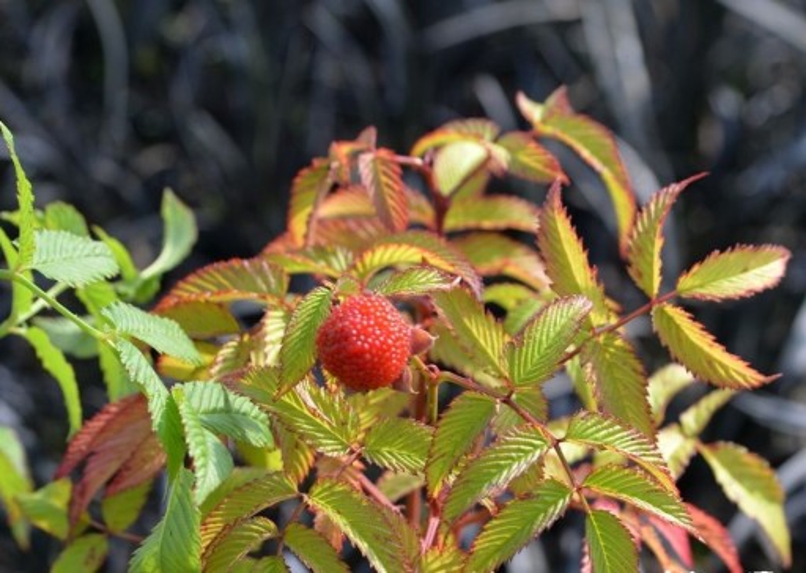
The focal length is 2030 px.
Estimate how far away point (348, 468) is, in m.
0.424
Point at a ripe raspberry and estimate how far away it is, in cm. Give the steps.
Position in the image: (364, 342)
Edges: (353, 389), (377, 295)
Size in the image = √((377 - 353)² + (389 - 295)²) = 97 px
Real size ≈ 1.9 cm
Distance from the camera = focal length · real size / size in the image = 2030 · 1.9 / 97 = 39.8 cm
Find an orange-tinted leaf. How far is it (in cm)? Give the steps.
Position in the image: (586, 148)
Edges: (521, 93), (635, 213)
Size in the image = √((635 - 521)² + (213 - 93)²) = 166 px
Real size ≈ 4.1 cm
Distance from the camera = focal length · real size / size in the image = 2030 · 4.1 / 166 = 50.1 cm
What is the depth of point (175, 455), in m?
0.393
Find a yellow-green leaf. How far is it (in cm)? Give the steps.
Position in the image: (751, 490)
Edges: (718, 443), (791, 562)
Size in the image = √((791 - 718)² + (562 - 443)²) = 140 px
Real size ≈ 3.4 cm
Distance from the camera = focal length · real size / size in the image = 2030 · 3.4 / 140 = 49.3 cm
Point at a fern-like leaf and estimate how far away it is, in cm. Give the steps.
Position in the image: (702, 350)
Edges: (652, 312), (756, 386)
Size in the image = √((756 - 652)² + (386 - 312)²) = 128 px
Real size ≈ 2.7 cm
Distance from the camera = focal length · real size / size in the image = 2030 · 2.7 / 128 = 42.8 cm
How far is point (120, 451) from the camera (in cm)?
45.6
